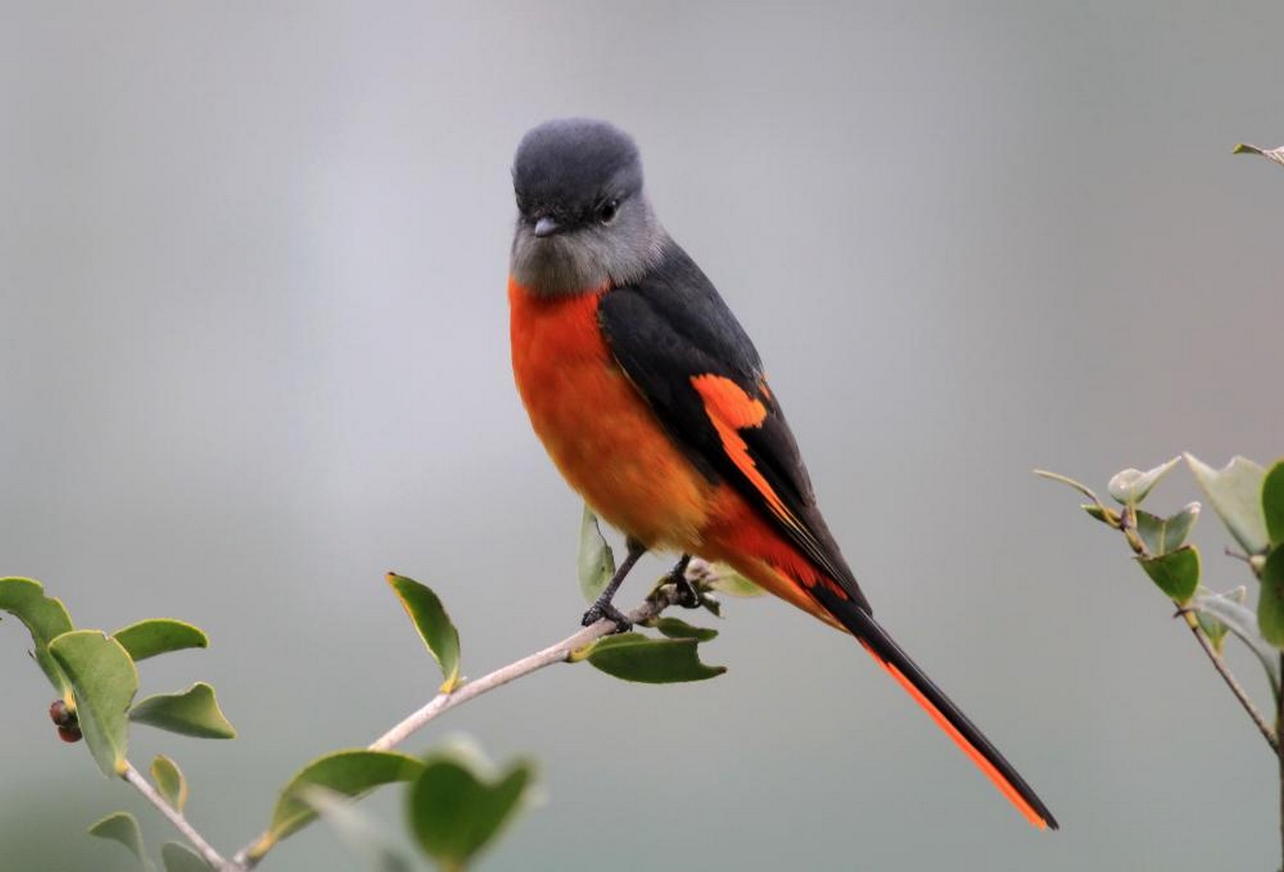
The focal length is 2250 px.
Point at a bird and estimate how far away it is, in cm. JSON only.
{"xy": [677, 406], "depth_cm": 42.2}
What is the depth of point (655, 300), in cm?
43.7
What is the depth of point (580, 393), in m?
0.42
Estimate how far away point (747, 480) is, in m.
0.42
